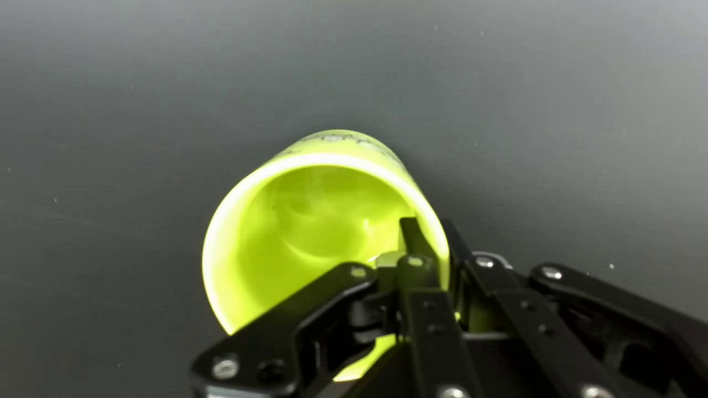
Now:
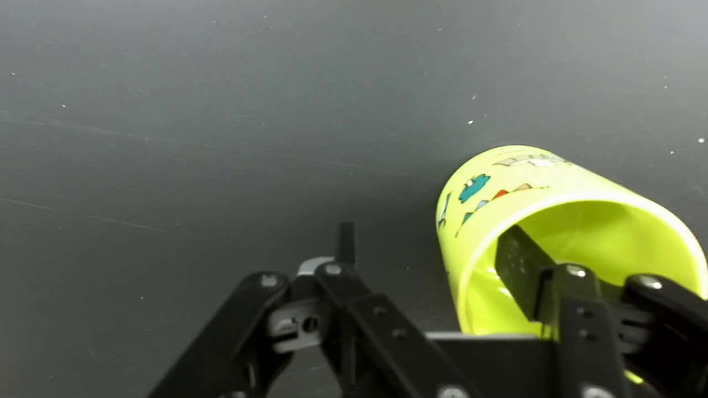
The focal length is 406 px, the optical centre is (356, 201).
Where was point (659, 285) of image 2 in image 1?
on the gripper
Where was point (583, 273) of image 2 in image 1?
on the gripper
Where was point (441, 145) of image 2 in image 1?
hidden
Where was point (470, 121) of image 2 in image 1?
hidden
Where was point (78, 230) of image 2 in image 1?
[60, 303]
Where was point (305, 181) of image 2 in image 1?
hidden
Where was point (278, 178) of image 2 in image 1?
hidden
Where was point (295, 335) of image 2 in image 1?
on the gripper
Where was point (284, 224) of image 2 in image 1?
hidden
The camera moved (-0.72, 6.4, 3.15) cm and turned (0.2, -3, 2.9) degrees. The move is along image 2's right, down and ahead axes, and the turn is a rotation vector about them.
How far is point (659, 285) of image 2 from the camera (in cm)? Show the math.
Match in image 1: it moves with the camera, so can't triangulate
Estimated depth: about 11.3 cm
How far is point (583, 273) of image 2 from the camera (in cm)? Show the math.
Match in image 1: it moves with the camera, so can't triangulate
Estimated depth: about 12.2 cm
